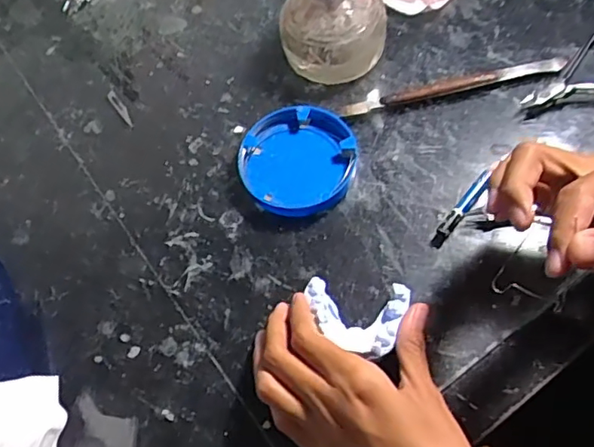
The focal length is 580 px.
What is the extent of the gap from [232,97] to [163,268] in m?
0.140

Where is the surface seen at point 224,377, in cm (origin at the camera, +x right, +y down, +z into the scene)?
(-4.4, 9.2, 34.7)

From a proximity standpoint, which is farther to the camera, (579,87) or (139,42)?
(139,42)

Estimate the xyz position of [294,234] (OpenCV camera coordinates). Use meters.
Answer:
(-0.002, 0.007, 0.381)

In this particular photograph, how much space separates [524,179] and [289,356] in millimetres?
149

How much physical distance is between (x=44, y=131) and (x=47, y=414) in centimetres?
22.2

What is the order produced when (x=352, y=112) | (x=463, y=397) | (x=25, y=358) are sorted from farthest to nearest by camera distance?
(x=352, y=112), (x=25, y=358), (x=463, y=397)

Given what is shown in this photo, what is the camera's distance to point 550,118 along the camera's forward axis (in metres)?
0.393

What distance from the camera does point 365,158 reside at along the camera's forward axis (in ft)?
1.299

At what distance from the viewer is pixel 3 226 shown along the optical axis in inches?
16.14

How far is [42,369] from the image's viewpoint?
36.3 cm

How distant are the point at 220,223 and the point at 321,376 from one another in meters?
0.137

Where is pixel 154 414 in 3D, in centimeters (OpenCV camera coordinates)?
(-8.4, 11.2, 34.0)

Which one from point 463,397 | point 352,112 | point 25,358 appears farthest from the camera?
point 352,112

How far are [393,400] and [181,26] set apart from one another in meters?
0.340

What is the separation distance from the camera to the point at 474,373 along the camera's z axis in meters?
0.332

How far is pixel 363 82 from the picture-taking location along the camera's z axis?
0.422m

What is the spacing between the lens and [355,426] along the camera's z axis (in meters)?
0.280

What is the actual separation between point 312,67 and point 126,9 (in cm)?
18.7

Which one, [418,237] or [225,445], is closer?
[225,445]

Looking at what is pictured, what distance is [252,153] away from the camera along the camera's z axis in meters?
0.404

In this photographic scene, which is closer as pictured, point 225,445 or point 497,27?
point 225,445

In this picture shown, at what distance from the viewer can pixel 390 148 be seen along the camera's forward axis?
1.303 feet
